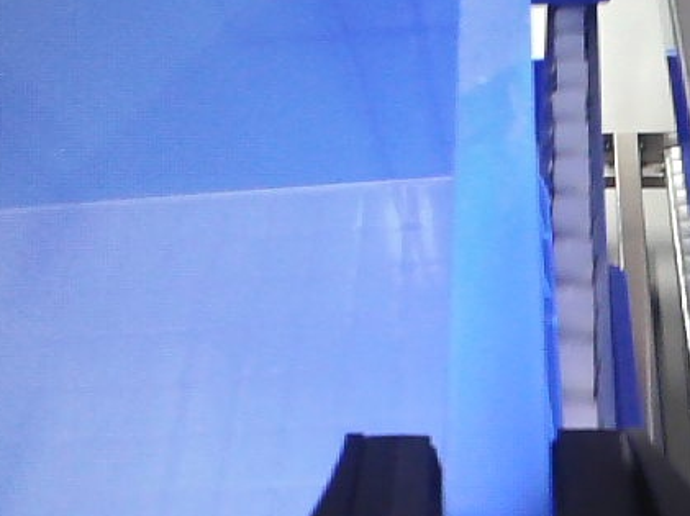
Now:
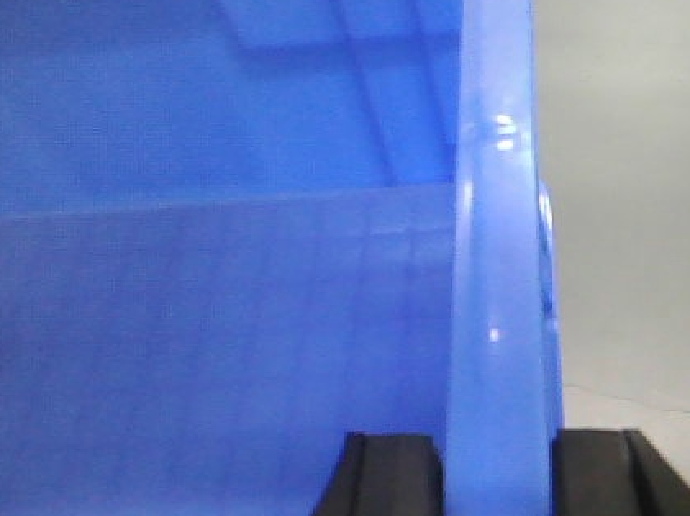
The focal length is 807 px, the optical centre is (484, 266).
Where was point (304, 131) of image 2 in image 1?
[290, 124]
